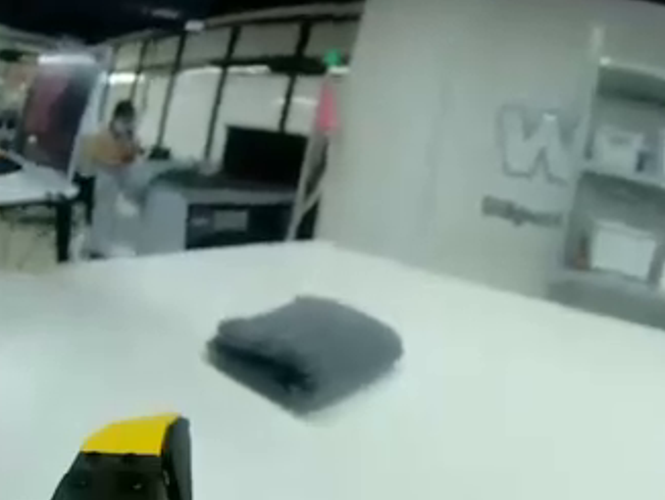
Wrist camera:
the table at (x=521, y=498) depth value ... 31 centimeters.
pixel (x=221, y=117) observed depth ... 456 centimeters.
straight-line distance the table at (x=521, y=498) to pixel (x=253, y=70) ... 466 centimeters.
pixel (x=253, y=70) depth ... 432 centimeters.
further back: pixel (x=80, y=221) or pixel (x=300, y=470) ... Pixel (x=80, y=221).
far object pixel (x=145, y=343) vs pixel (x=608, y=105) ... Pixel (x=608, y=105).
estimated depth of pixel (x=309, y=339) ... 49 centimeters.
